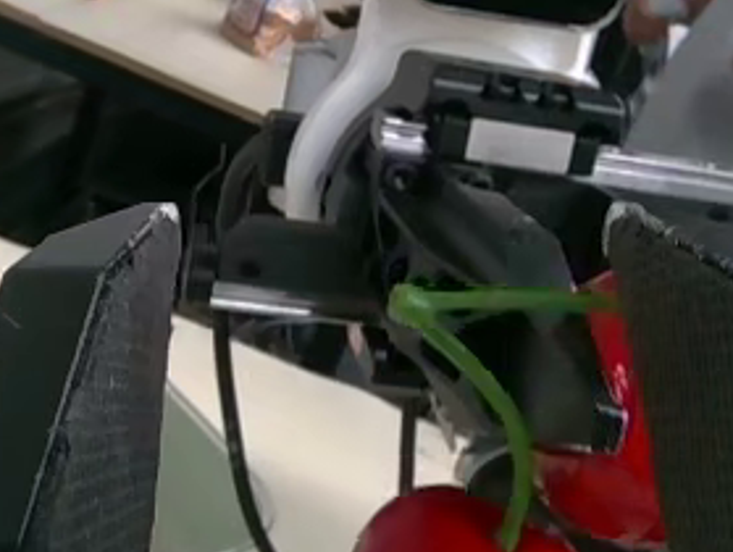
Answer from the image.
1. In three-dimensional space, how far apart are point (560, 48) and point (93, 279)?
Close to 147 mm.
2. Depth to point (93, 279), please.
Around 76 mm.
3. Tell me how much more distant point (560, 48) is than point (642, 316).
105 mm more distance.
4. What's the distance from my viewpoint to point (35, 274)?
Point (35, 274) sits about 77 mm away.
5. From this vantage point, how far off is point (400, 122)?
I'd say 178 mm.
